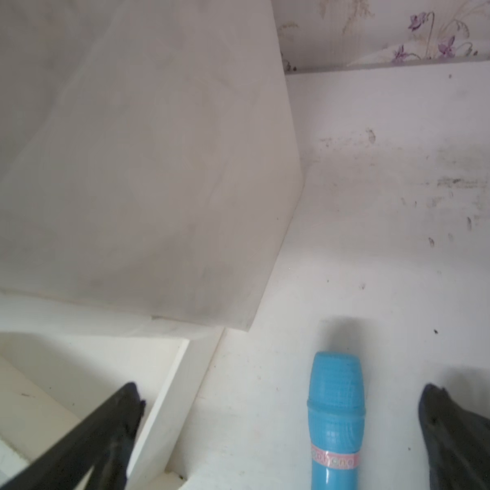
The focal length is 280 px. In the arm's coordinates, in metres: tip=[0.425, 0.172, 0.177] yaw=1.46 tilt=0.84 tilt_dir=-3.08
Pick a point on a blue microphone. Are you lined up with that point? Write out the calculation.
Blue microphone: at (337, 409)
Going straight down, the gripper lands at: (309, 375)
Error right in the image ≈ 0.020 m
Error up in the image ≈ -0.020 m
Image right, in the arm's axes = (cos(yaw), sin(yaw)) = (cos(1.46), sin(1.46)) = (0.111, 0.994)
Image up, in the arm's axes = (-sin(yaw), cos(yaw)) = (-0.994, 0.111)
Move = error right × image right + error up × image up = 0.020 × (0.111, 0.994) + (-0.020) × (-0.994, 0.111) = (0.022, 0.018) m
Goal = tip + move = (0.425, 0.172) + (0.022, 0.018) = (0.447, 0.190) m
Length of the move = √(0.022² + 0.018²) = 0.028 m
Lined up (within 0.02 m)? 0.028 ≥ 0.02, so no
